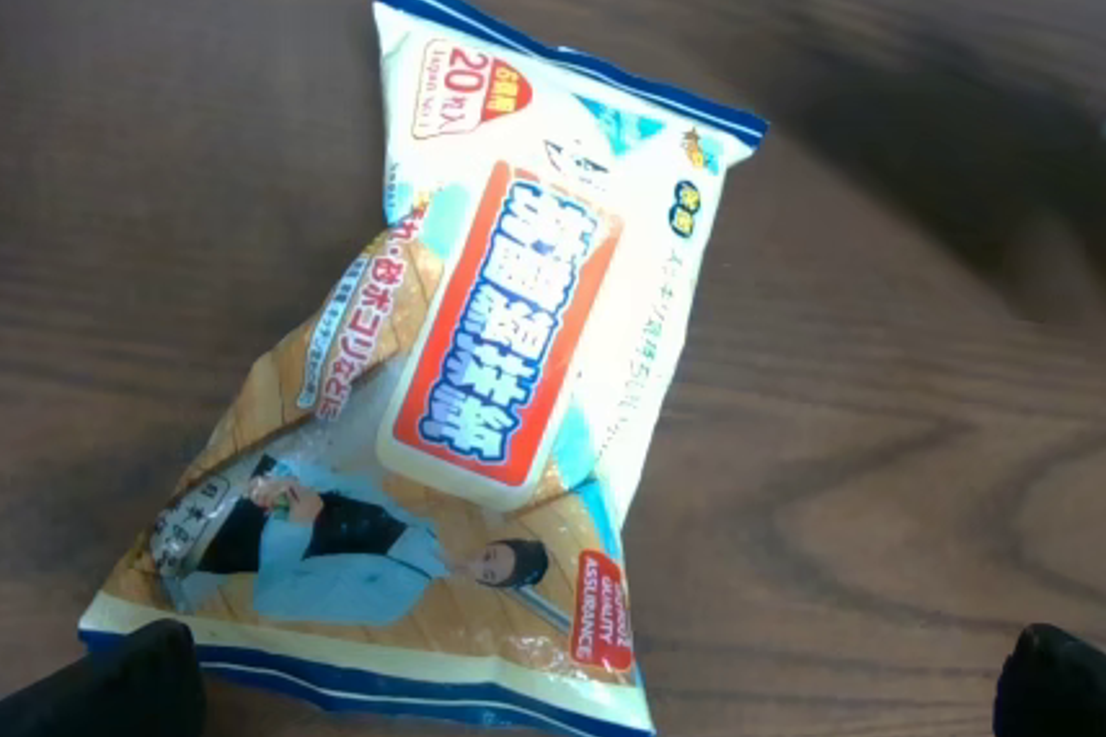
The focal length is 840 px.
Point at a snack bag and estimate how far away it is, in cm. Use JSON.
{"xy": [378, 554], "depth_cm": 20.4}
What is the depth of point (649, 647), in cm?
24.6
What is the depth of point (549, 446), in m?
0.231
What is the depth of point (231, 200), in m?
0.268
